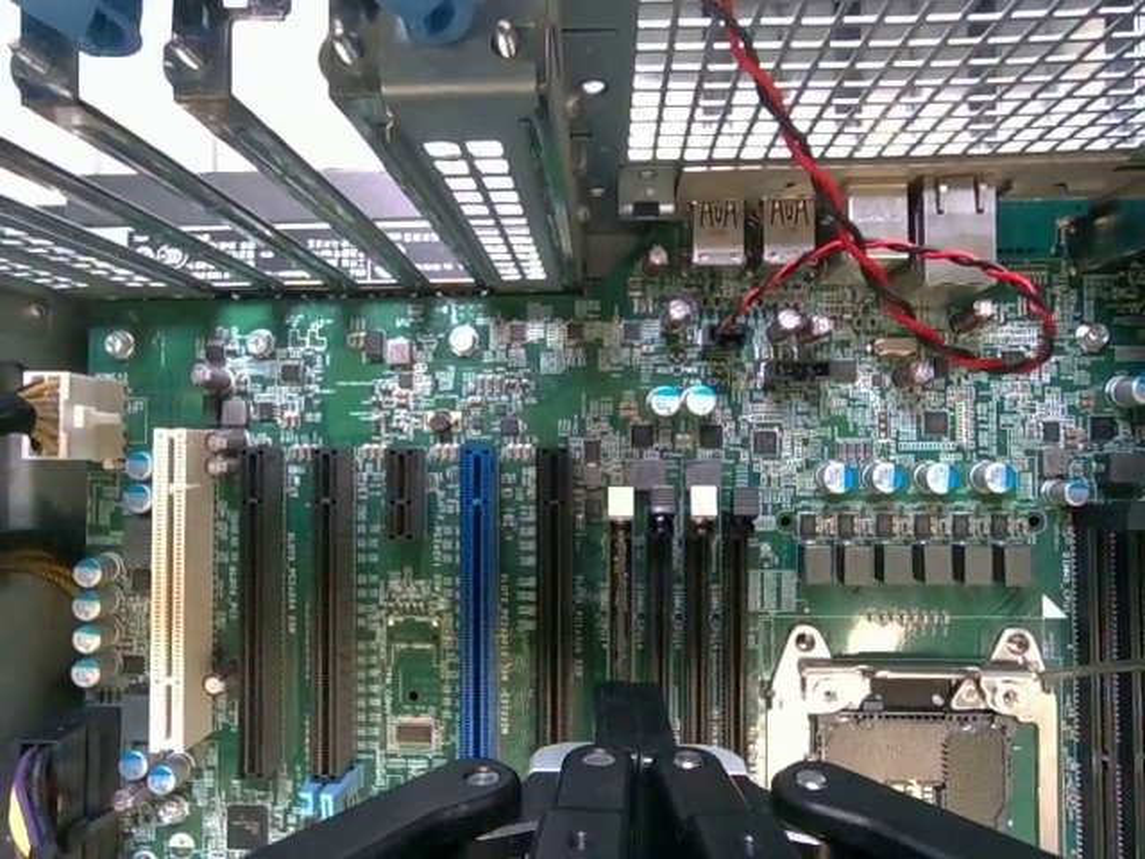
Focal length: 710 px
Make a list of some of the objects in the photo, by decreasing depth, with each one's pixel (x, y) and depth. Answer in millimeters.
green motherboard: [442, 523]; 198 mm
silver capacitor: [212, 378]; 191 mm
black expansion slot: [333, 571]; 191 mm
black RAM slot: [696, 544]; 190 mm
black RAM slot: [262, 473]; 190 mm
black RAM slot: [405, 467]; 189 mm
blue expansion slot: [478, 462]; 189 mm
black RAM slot: [736, 543]; 189 mm
black expansion slot: [555, 518]; 188 mm
silver capacitor: [1120, 391]; 186 mm
silver capacitor: [1056, 493]; 186 mm
white expansion slot: [183, 500]; 185 mm
white power connector: [92, 412]; 185 mm
black expansion slot: [1110, 555]; 184 mm
silver capacitor: [788, 323]; 182 mm
black RAM slot: [621, 544]; 173 mm
metal expansion slot bracket: [474, 133]; 99 mm
metal expansion slot bracket: [45, 63]; 90 mm
metal expansion slot bracket: [199, 52]; 89 mm

